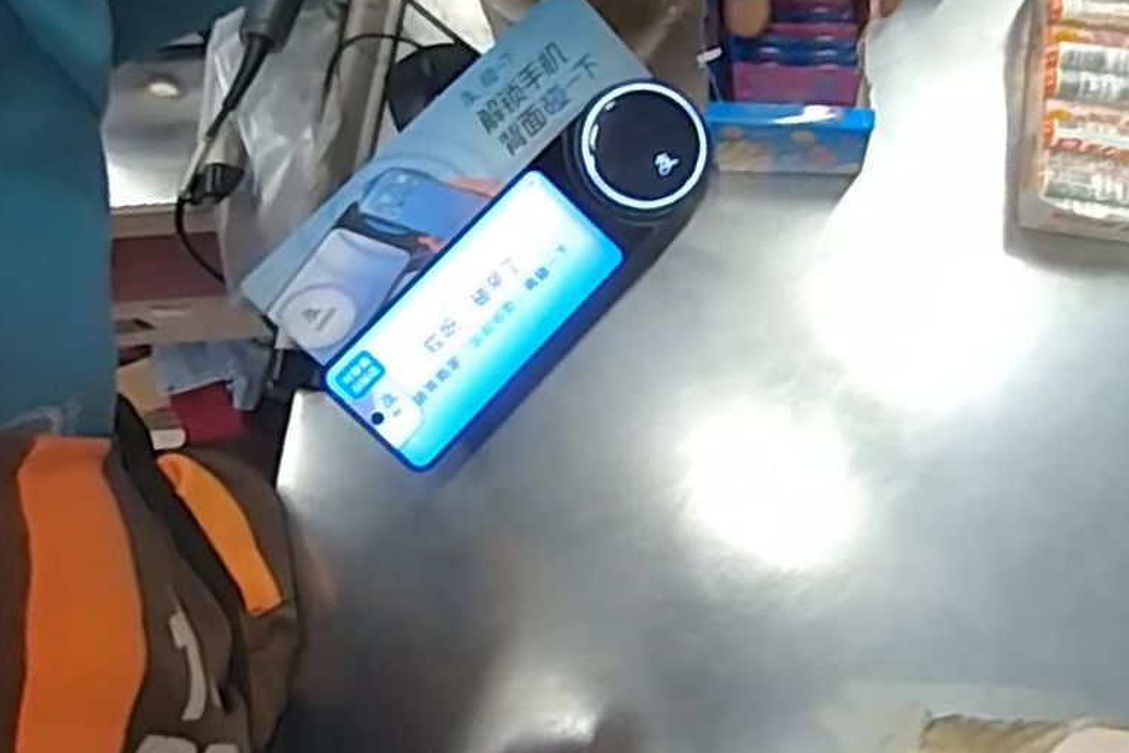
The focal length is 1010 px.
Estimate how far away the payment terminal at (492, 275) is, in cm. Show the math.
Edges: (692, 105), (371, 436)
True size ≈ 24.6 cm
Size in the image = sqrt((692 - 371)^2 + (436 - 105)^2) = 461 px
Distance = focal length * true size / size in the image = 1010 * 24.6 / 461 = 53.9 cm
